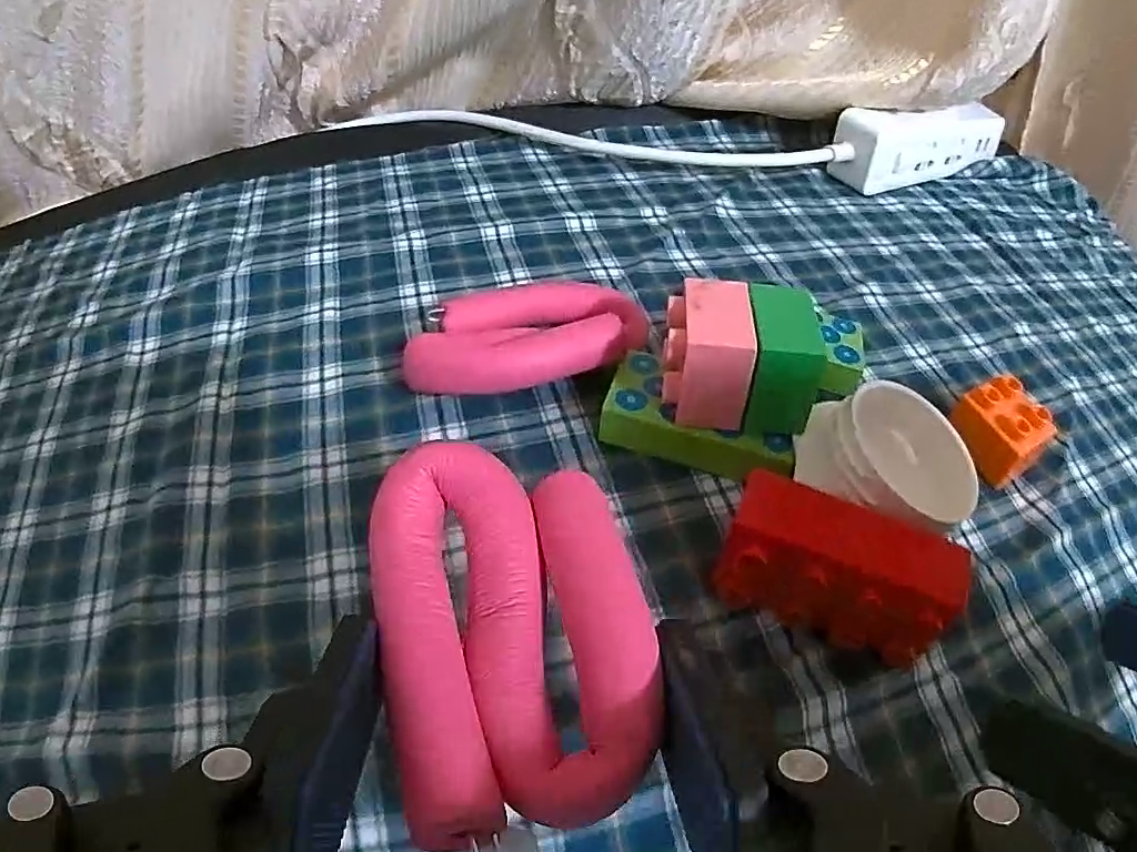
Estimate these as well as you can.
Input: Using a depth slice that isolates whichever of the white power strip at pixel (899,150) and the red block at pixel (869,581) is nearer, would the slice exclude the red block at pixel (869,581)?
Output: no
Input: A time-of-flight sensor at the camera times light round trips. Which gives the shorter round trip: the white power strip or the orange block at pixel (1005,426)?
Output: the orange block
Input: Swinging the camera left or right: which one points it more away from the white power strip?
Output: left
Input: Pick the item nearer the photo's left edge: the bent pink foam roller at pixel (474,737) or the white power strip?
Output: the bent pink foam roller
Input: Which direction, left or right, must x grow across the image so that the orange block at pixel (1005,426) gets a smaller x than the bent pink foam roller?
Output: left
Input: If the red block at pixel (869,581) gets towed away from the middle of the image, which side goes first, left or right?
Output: right
